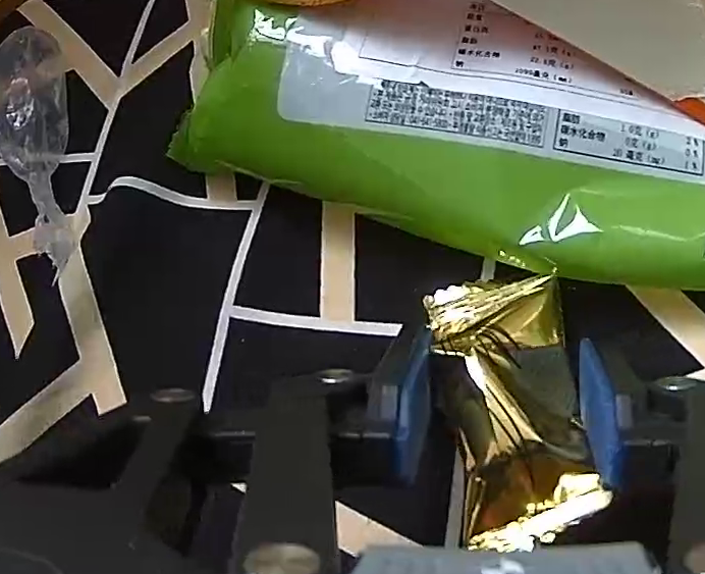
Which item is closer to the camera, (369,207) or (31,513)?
(31,513)

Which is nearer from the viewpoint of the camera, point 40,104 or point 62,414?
point 62,414

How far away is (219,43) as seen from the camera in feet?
0.64

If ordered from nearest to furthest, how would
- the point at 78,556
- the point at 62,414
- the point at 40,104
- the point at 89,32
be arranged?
the point at 78,556 < the point at 62,414 < the point at 40,104 < the point at 89,32

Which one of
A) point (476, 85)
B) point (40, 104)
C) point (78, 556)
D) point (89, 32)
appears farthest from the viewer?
point (89, 32)

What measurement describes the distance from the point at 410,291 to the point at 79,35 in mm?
163

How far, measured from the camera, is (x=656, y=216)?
0.516 feet

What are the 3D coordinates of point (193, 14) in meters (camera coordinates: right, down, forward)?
(-0.058, -0.091, 0.247)

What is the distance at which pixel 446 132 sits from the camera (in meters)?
0.17

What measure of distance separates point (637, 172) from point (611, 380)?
79 mm

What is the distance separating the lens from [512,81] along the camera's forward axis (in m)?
0.17

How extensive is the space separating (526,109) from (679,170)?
3.8 centimetres

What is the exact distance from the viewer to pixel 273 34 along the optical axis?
0.18 m

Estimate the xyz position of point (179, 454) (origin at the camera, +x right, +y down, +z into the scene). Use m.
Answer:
(-0.020, 0.019, 0.084)

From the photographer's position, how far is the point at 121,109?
23.8cm

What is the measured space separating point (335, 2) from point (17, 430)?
0.14 meters

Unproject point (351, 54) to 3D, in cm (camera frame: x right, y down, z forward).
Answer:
(-0.1, -5.5, 17.6)

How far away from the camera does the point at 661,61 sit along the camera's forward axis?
15.6 centimetres

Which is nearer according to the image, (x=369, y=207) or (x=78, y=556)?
(x=78, y=556)

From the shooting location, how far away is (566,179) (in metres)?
0.16

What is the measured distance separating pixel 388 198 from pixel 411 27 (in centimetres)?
4.2

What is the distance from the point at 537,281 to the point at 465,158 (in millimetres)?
33

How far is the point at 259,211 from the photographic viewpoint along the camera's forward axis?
0.681 feet
